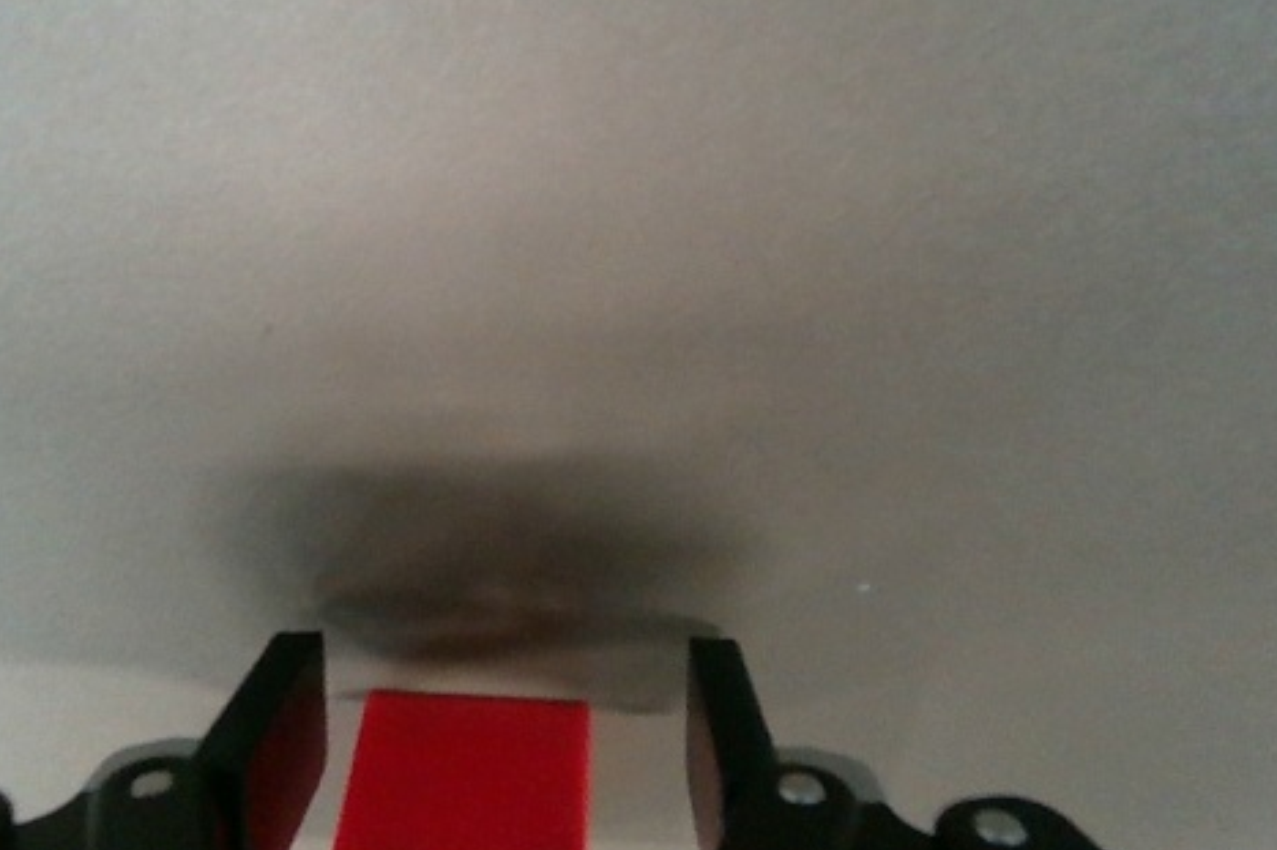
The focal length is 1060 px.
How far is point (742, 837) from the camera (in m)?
0.104
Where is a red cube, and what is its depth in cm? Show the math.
Location: (463, 826)
Endpoints: (334, 834), (589, 834)
Span in pixels = 589 - 334 = 255 px
Actual span ≈ 3.3 cm
Depth = focal length × actual span / span in pixels = 1060 × 3.3 / 255 = 13.7 cm
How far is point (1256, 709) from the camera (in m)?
0.153
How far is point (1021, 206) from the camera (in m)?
0.114
